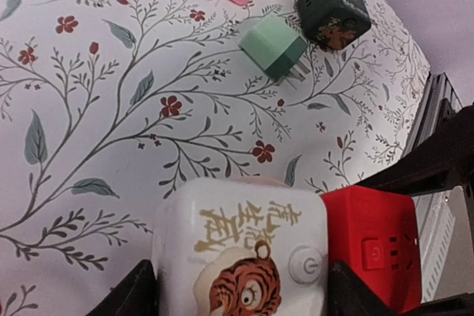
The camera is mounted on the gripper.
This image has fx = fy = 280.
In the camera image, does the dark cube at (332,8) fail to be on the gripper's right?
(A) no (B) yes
(A)

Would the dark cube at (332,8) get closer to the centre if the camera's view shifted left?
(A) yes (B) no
(B)

